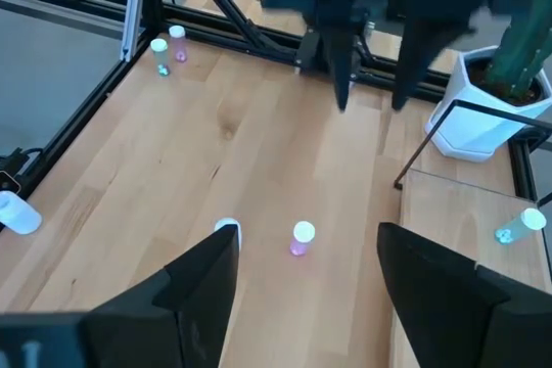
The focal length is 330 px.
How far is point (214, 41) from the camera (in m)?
0.675
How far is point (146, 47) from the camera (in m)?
0.657
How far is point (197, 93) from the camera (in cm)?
60.2
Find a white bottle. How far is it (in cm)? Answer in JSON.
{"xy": [6, 205], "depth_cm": 39.2}
